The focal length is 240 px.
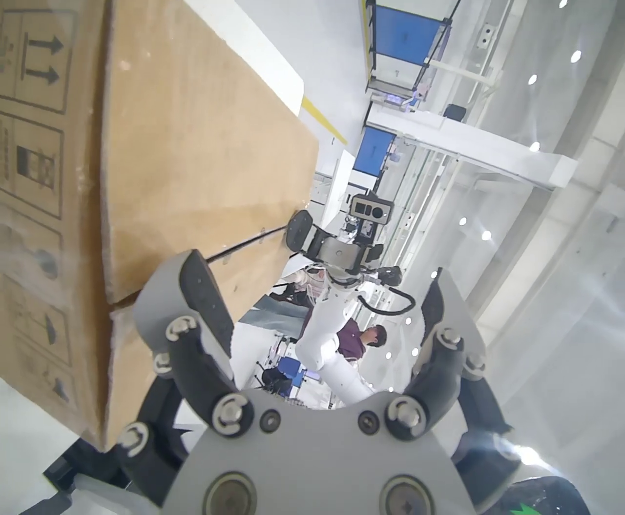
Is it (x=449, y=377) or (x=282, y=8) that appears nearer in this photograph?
(x=449, y=377)

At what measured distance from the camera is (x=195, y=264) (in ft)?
0.317

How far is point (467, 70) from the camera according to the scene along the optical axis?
14.435ft

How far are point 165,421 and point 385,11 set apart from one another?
174.18 inches

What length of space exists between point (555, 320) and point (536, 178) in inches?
94.56

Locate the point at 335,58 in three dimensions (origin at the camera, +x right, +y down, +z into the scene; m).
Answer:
(0.184, -2.306, 2.610)

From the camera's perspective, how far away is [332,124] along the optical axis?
3521 millimetres

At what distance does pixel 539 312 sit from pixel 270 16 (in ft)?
17.850

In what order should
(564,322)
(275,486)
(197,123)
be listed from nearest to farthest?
(275,486) < (197,123) < (564,322)

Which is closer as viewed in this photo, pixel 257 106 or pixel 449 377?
pixel 449 377

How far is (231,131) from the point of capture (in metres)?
0.140

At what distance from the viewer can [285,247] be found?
0.347 meters

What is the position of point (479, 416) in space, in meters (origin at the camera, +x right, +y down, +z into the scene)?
(0.049, 0.048, 0.067)

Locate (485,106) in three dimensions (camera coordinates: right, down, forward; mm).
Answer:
(3440, -3148, 4594)

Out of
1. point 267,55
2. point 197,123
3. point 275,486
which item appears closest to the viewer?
point 275,486

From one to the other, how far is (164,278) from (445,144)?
5.895 metres

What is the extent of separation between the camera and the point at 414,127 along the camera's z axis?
5056 mm

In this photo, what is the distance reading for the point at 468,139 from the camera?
448.7 cm

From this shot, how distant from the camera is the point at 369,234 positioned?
37.7 cm

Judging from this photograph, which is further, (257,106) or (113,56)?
(257,106)

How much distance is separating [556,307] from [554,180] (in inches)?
83.05

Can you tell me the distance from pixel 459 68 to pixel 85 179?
20.958ft

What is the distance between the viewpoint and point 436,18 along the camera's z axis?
2674mm
